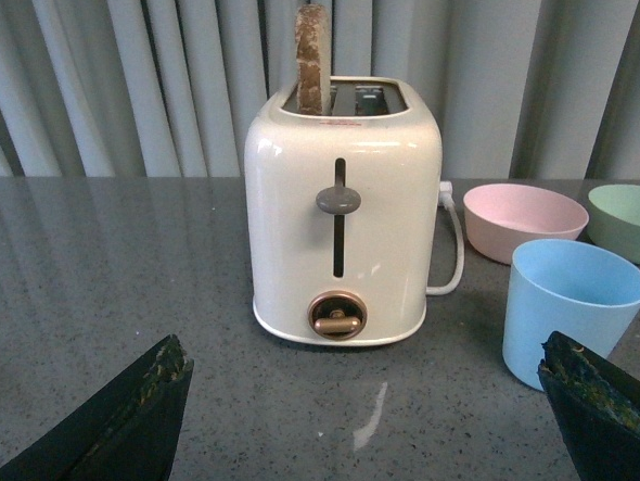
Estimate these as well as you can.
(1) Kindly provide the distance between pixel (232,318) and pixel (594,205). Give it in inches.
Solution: About 14.5 in.
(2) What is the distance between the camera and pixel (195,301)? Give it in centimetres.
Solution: About 36.7 cm.
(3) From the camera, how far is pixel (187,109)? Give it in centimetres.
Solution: About 58.4 cm.
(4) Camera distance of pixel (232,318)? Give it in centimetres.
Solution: About 34.7 cm.
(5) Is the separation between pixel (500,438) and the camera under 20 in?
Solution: Yes.
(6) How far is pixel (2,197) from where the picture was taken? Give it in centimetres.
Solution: About 56.5 cm.
